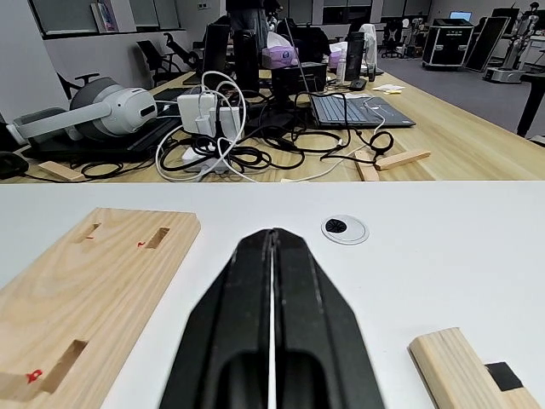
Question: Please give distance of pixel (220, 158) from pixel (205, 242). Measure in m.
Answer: 0.172 m

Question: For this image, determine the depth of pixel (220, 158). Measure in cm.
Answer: 42.6 cm

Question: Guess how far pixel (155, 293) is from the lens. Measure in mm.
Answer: 238 mm

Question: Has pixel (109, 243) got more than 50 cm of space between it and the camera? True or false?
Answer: False

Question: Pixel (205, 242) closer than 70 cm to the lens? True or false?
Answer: True

